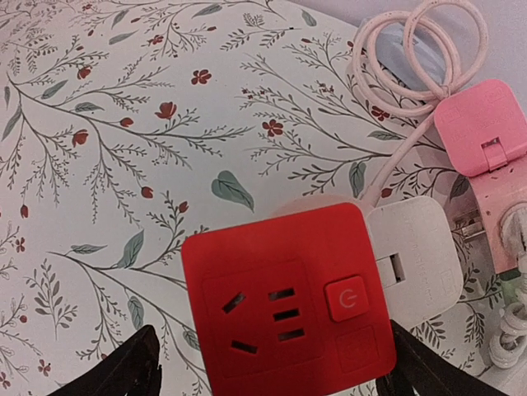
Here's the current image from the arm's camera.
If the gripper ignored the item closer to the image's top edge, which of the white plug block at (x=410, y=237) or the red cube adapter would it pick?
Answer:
The red cube adapter
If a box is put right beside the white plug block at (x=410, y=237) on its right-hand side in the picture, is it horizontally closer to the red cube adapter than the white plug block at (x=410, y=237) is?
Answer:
No
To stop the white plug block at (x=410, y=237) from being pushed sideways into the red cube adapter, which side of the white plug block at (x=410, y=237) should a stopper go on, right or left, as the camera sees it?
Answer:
Left
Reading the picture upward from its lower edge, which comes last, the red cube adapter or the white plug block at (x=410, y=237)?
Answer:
The white plug block
